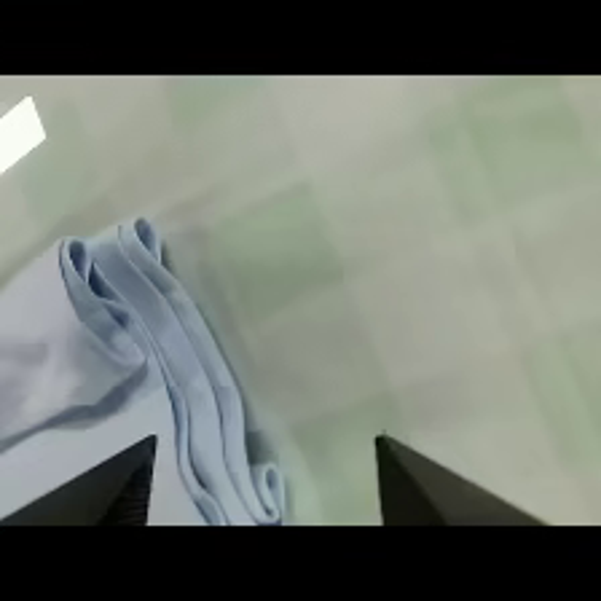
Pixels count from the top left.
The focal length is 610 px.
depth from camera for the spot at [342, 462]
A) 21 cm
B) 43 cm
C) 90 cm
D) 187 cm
A
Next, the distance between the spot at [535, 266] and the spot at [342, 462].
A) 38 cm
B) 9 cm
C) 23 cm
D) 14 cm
B
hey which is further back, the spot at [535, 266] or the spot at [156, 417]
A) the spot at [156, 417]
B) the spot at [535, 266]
A
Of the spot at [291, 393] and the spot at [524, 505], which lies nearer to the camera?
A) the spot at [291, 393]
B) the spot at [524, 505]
B
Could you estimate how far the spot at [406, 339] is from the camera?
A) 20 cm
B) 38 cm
A
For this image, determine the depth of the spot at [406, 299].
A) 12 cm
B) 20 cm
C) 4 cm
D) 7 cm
B
